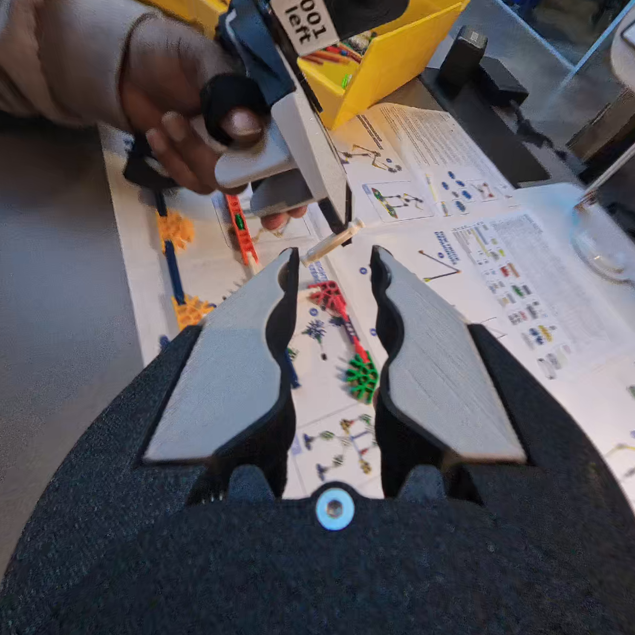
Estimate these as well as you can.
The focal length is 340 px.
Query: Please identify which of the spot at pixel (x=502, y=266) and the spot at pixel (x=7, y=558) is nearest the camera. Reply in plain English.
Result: Comparing the spot at pixel (x=502, y=266) with the spot at pixel (x=7, y=558), the nearer to the camera is the spot at pixel (x=7, y=558).
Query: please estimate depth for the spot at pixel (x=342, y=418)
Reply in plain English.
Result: Measured from the camera, the spot at pixel (x=342, y=418) is 0.231 meters away.
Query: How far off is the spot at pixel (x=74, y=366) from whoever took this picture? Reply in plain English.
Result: The distance from the camera to the spot at pixel (x=74, y=366) is 0.203 meters.
